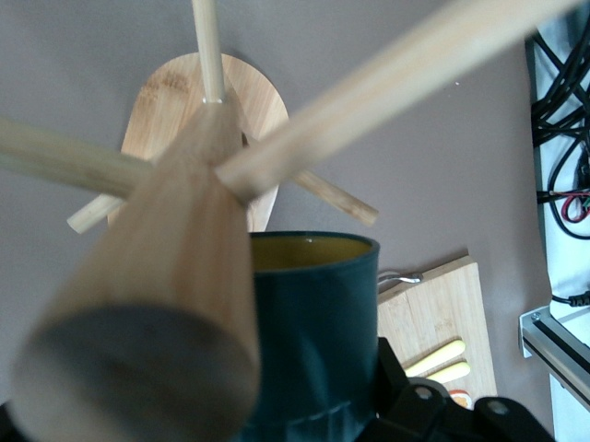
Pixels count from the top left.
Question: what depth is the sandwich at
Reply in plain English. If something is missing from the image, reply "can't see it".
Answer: can't see it

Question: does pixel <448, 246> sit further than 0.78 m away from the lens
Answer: No.

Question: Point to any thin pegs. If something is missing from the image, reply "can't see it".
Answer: <396, 83>

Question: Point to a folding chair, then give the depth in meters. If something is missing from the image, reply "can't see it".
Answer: can't see it

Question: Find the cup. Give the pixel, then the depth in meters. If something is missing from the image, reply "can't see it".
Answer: <313, 342>, 0.099 m

